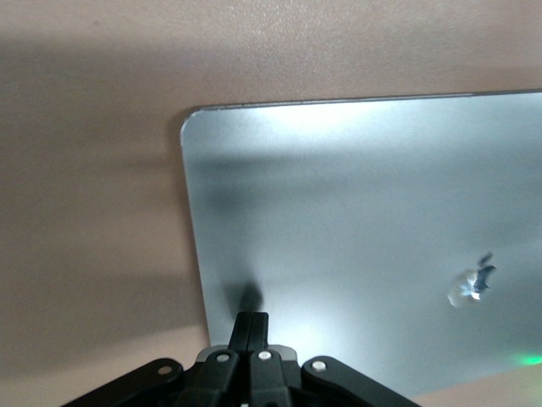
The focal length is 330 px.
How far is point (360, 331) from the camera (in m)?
0.20
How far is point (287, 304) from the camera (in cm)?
17.6
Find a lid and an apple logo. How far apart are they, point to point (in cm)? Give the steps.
Lid: pixel (356, 213), depth ≈ 15.9 cm
Apple logo: pixel (473, 284), depth ≈ 20.6 cm
Difference in the image plane ≈ 9.8 cm
Depth difference = 20.6 − 15.9 = 4.7 cm
Distance = √(difference in the image plane² + depth difference²) = √(9.8² + 4.7²) = 10.9 cm
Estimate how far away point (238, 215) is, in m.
0.14
